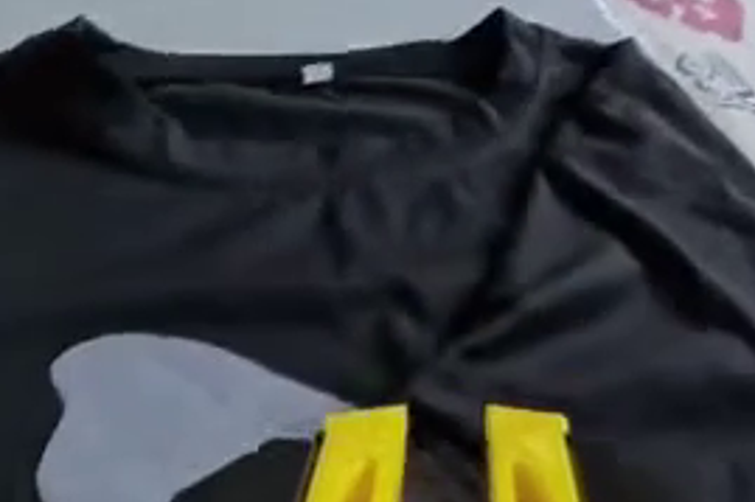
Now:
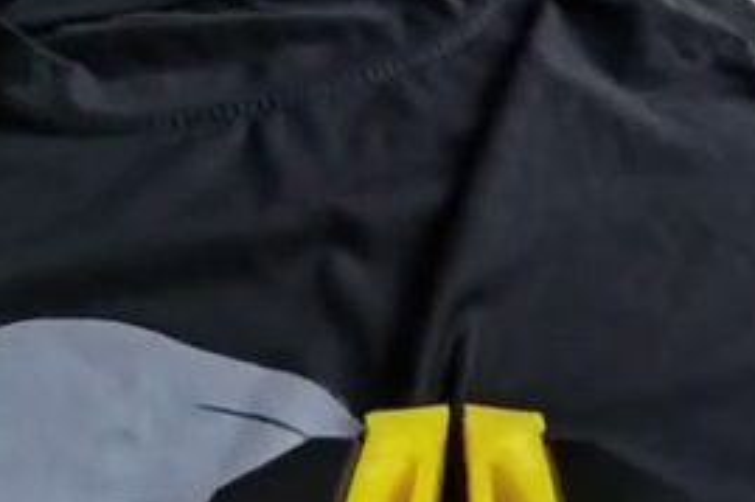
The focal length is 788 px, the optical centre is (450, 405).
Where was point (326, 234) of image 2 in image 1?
[390, 297]
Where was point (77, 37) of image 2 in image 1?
[174, 96]
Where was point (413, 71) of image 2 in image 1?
[460, 174]
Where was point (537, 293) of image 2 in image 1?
[553, 366]
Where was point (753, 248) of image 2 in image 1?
[721, 348]
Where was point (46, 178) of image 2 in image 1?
[145, 216]
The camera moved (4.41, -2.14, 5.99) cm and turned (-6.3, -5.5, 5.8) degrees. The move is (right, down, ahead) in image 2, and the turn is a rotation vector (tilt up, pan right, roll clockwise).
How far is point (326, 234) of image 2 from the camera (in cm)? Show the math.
Match in image 1: (390, 297)
Lens distortion: small
Without the rotation = (390, 297) rotated by (6.3, 5.5, -5.8) degrees = (450, 211)
Parallax in x = 450 − 326 = 124 px
Pixels from centre = 450 − 450 = 0 px
Depth = (focal length × move right − pixels from centre × move ahead) / parallax = (788 × 4.41 − 0 × 5.99) / 124 = (3475.08 − 0) / 124 = 3475.08 / 124 = 28.0 cm
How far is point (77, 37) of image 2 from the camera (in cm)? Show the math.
Match in image 1: (174, 96)
Lens distortion: too large to triangulate
Depth by eye ≈ 32.0 cm
